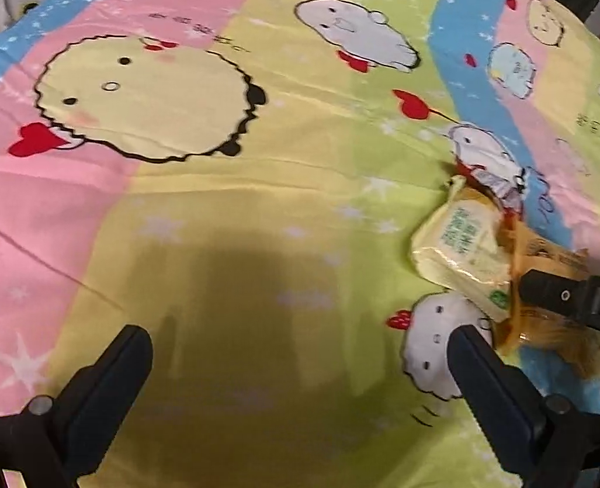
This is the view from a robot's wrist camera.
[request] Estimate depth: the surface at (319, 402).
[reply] about 13.7 cm
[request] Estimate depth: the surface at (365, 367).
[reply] about 15.3 cm
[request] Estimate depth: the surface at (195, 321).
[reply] about 13.8 cm
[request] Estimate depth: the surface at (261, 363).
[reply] about 13.9 cm
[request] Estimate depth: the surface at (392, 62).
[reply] about 34.4 cm
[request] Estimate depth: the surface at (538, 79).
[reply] about 47.2 cm
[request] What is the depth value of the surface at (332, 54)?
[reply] about 30.3 cm
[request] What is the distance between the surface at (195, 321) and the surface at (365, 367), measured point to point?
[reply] about 7.7 cm
